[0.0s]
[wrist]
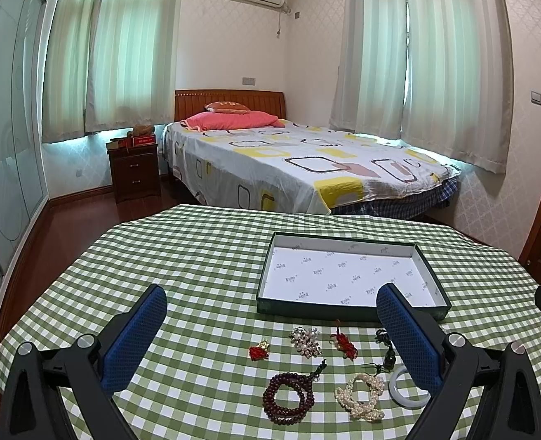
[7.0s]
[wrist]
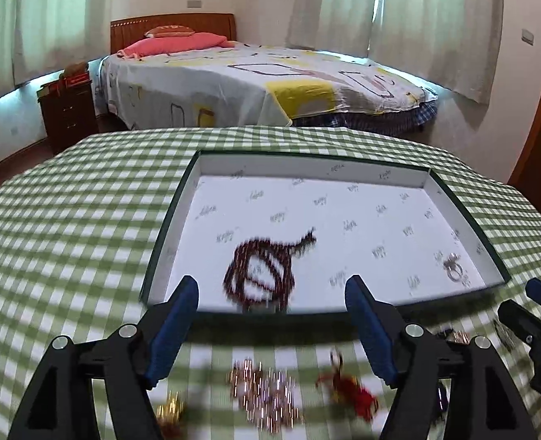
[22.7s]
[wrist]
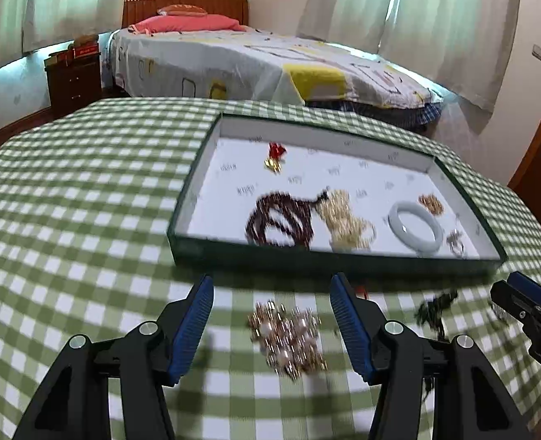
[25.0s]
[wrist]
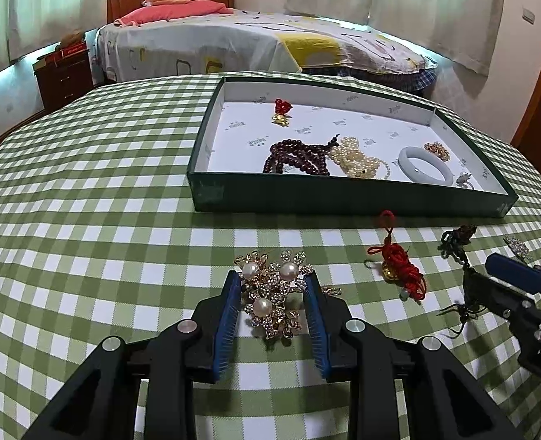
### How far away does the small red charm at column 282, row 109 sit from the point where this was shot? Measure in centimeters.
27.9 cm

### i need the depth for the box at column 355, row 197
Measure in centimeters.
17.0 cm

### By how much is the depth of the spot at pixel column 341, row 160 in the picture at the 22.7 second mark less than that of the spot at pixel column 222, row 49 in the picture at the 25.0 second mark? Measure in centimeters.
23.1 cm

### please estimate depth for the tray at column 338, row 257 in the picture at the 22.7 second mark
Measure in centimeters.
16.1 cm

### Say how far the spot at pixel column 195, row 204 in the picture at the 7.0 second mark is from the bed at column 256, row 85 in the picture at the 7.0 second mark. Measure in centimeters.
35.2 cm

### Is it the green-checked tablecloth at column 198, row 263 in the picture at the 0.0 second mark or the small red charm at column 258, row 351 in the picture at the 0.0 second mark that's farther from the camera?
the green-checked tablecloth

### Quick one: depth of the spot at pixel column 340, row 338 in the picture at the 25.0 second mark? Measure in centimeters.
7.5 cm

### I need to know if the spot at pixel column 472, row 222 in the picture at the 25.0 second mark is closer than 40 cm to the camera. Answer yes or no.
yes

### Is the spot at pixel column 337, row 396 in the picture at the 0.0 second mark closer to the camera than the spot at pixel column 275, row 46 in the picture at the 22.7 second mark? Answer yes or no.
yes

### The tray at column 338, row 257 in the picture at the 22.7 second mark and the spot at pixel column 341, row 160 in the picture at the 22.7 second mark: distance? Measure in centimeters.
20.0 cm

